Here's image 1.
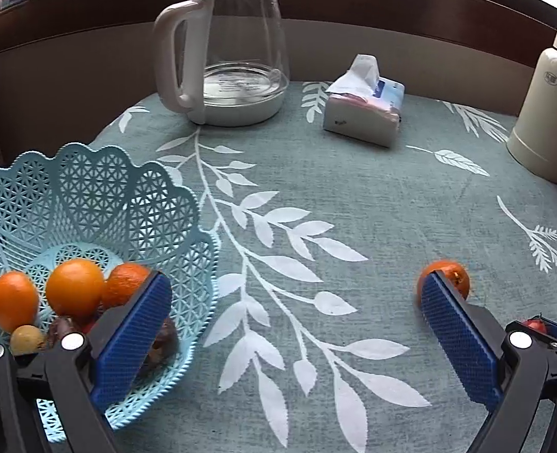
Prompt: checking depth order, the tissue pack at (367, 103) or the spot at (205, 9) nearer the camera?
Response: The spot at (205, 9)

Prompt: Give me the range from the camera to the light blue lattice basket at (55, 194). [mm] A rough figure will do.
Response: 216 millimeters

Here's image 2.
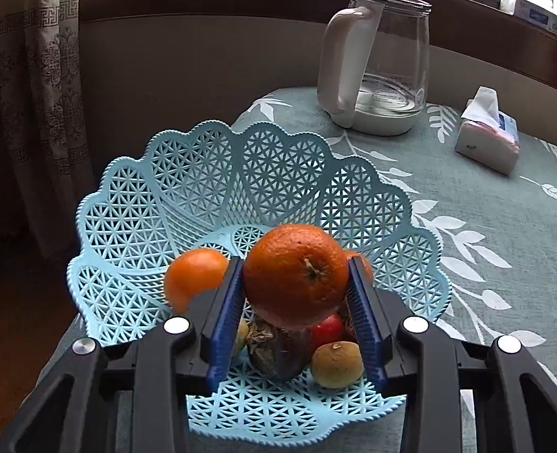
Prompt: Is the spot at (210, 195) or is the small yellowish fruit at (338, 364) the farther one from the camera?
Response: The spot at (210, 195)

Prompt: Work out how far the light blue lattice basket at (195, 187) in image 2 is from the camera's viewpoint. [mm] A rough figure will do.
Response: 228 millimeters

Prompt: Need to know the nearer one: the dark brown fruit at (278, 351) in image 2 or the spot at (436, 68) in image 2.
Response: The dark brown fruit at (278, 351) in image 2

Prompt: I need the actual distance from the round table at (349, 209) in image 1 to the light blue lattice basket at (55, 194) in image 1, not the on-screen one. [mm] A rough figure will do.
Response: 257 millimeters

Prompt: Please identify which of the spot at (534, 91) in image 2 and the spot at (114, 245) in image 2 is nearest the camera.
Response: The spot at (114, 245) in image 2

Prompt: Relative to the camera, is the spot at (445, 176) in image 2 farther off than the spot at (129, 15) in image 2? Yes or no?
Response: No

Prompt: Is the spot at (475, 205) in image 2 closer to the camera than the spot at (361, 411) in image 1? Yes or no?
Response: No

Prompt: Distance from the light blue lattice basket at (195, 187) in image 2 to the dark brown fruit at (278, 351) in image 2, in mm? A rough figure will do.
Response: 135 millimeters

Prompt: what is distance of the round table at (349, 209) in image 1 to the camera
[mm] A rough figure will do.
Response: 279 millimeters

